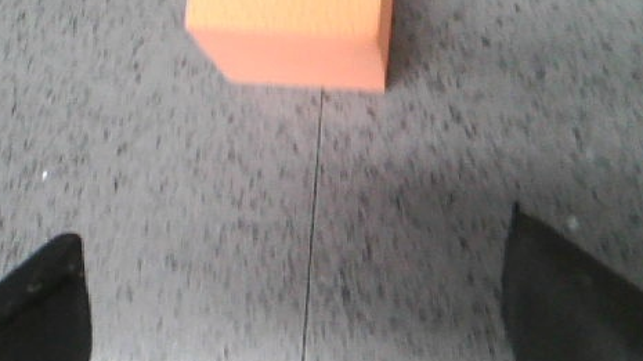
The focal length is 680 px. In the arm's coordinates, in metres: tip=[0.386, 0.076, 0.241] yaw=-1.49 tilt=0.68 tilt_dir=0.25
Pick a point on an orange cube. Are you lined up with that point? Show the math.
Orange cube: at (289, 7)
Where the gripper would land if lowered vertically: (349, 290)
Offset right in the image: about -0.010 m
Offset up in the image: about 0.080 m
Image right, in the arm's axes = (cos(yaw), sin(yaw)) = (cos(-1.49), sin(-1.49)) = (0.081, -0.997)
Image up, in the arm's axes = (-sin(yaw), cos(yaw)) = (0.997, 0.081)
Move = offset right * image right + offset up * image up = -0.010 * (0.081, -0.997) + 0.080 * (0.997, 0.081) = (0.079, 0.016) m
New position = tip + move = (0.386, 0.076) + (0.079, 0.016) = (0.465, 0.092) m
Distance to move = sqrt(0.079^2 + 0.016^2) = 0.081 m
Lined up (within 0.02 m)? 0.081 >= 0.02, so no
